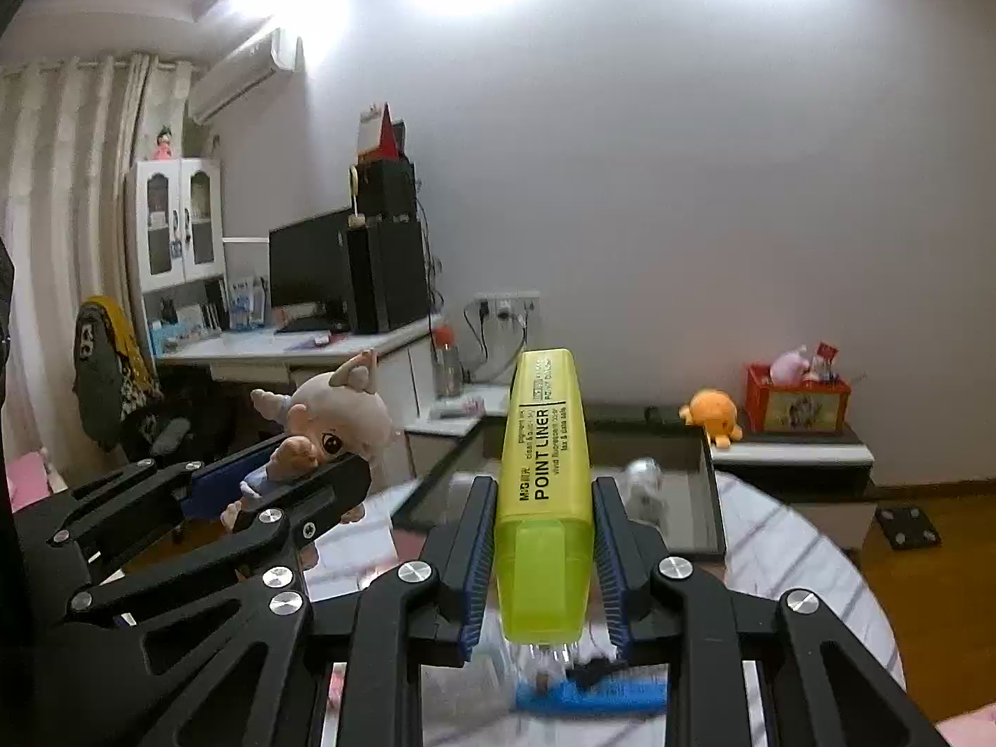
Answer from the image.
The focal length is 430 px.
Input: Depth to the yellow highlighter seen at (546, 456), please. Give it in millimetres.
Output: From where the picture was taken, the yellow highlighter seen at (546, 456) is about 115 mm away.
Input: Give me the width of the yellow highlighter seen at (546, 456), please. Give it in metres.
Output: In reality, the yellow highlighter seen at (546, 456) is 0.024 m wide.
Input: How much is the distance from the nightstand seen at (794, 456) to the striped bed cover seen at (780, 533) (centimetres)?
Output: Between the nightstand seen at (794, 456) and the striped bed cover seen at (780, 533), the distance is 83.0 cm.
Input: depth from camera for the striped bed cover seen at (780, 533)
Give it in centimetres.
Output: Looking through the camera, the striped bed cover seen at (780, 533) is about 35.0 cm away.
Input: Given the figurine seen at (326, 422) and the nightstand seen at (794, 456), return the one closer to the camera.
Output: The figurine seen at (326, 422) and the nightstand seen at (794, 456) differ in depth, and the closer of them is the figurine.
